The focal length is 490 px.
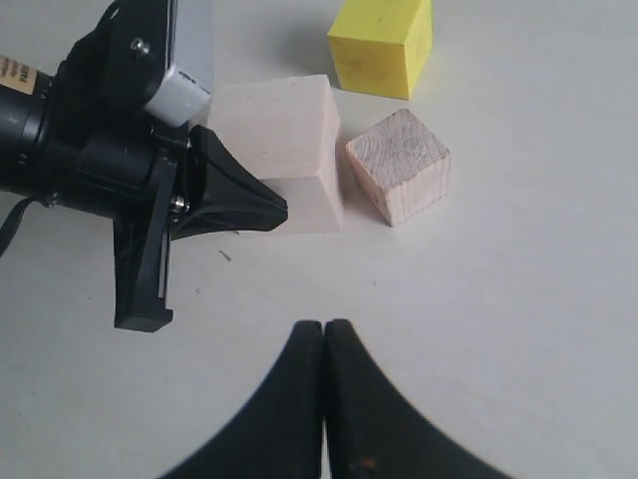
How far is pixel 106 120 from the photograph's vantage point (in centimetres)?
22.3

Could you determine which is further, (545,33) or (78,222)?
(78,222)

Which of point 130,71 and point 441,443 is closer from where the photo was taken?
point 441,443

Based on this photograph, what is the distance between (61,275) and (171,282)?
0.101 metres

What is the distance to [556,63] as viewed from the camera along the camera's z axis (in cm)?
37.7

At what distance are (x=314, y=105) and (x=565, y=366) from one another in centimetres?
21.5

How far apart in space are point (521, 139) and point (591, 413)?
184 mm

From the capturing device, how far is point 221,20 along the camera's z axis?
0.496 metres

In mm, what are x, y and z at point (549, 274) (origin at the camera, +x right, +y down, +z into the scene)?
(145, 34, 308)

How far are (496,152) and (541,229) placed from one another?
2.60 inches

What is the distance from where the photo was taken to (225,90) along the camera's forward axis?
33.8cm

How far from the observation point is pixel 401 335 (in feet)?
1.027

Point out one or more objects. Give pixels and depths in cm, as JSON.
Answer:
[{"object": "yellow cube", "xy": [379, 45], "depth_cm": 35.4}, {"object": "large pale cube", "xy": [274, 124], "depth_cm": 31.3}, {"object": "medium wooden cube", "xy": [399, 165], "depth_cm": 31.2}]

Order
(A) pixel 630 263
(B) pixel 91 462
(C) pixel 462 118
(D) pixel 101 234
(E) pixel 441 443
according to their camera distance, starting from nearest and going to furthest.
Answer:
(E) pixel 441 443
(A) pixel 630 263
(B) pixel 91 462
(C) pixel 462 118
(D) pixel 101 234

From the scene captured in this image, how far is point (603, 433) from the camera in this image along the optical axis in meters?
0.265

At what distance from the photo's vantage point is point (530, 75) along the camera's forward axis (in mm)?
378

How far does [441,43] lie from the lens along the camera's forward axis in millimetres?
414

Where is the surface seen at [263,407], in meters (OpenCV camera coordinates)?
(-0.009, 0.030, 0.079)
